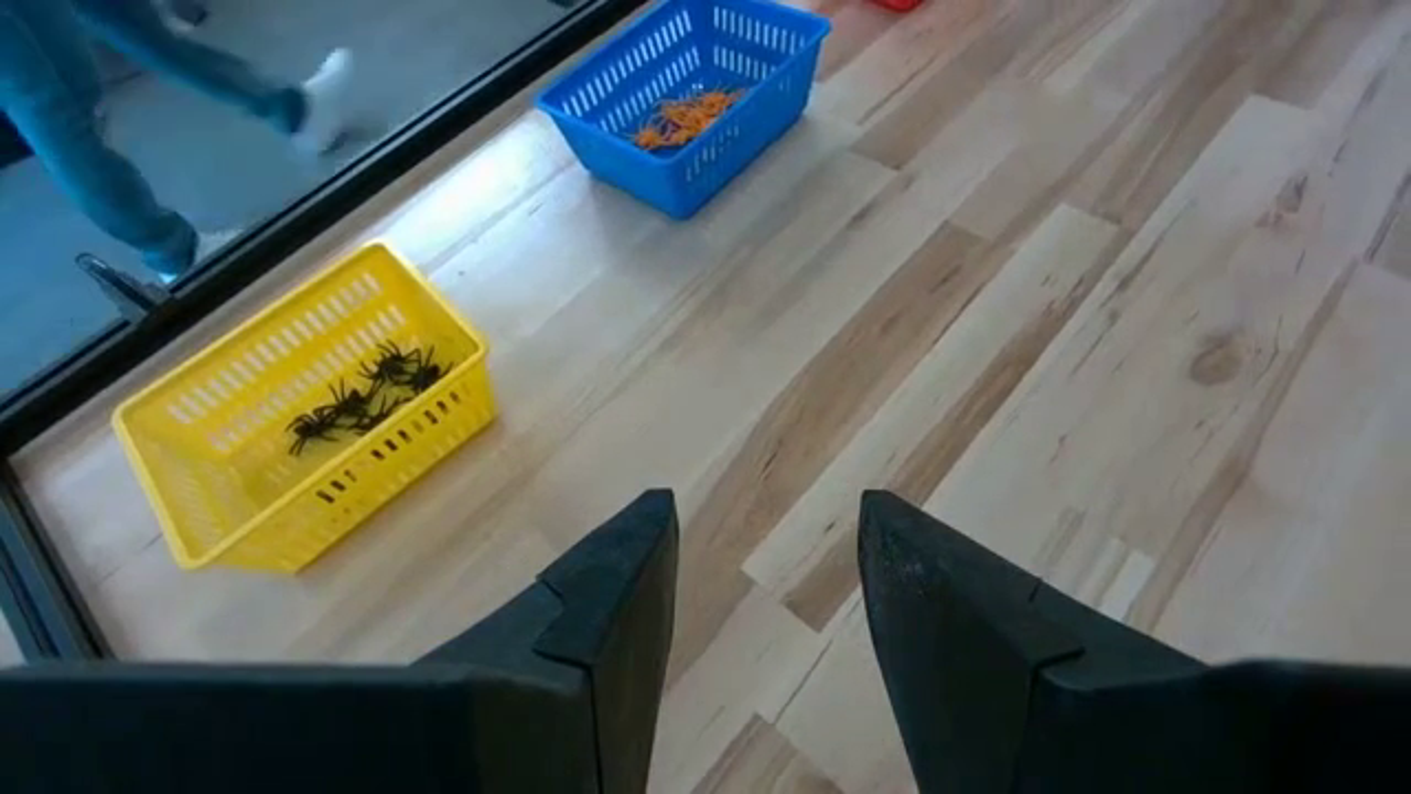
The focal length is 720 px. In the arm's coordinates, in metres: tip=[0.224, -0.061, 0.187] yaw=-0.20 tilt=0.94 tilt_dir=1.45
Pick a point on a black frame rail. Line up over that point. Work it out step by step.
Black frame rail: pixel (56, 629)
Spot straight below the gripper: (794, 740)
Offset right in the image ≈ -0.334 m
Offset up in the image ≈ 0.051 m
Image right, in the arm's axes = (cos(yaw), sin(yaw)) = (cos(-0.20), sin(-0.20)) = (0.980, -0.199)
Image up, in the arm's axes = (-sin(yaw), cos(yaw)) = (0.199, 0.980)
Move = offset right * image right + offset up * image up = -0.334 * (0.980, -0.199) + 0.051 * (0.199, 0.980) = (-0.317, 0.116) m
Goal = tip + move = (0.224, -0.061) + (-0.317, 0.116) = (-0.093, 0.055) m
Length of the move = sqrt((-0.317)^2 + 0.116^2) = 0.338 m
Lined up before moving (within 0.02 m)? 0.338 >= 0.02, so no
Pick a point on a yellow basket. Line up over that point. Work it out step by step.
Yellow basket: pixel (281, 526)
Spot straight below the gripper: (794, 740)
Offset right in the image ≈ -0.216 m
Offset up in the image ≈ 0.083 m
Image right, in the arm's axes = (cos(yaw), sin(yaw)) = (cos(-0.20), sin(-0.20)) = (0.980, -0.199)
Image up, in the arm's axes = (-sin(yaw), cos(yaw)) = (0.199, 0.980)
Move = offset right * image right + offset up * image up = -0.216 * (0.980, -0.199) + 0.083 * (0.199, 0.980) = (-0.195, 0.124) m
Goal = tip + move = (0.224, -0.061) + (-0.195, 0.124) = (0.029, 0.063) m
Length of the move = sqrt((-0.195)^2 + 0.124^2) = 0.231 m
Lined up before moving (within 0.02 m)? 0.231 >= 0.02, so no
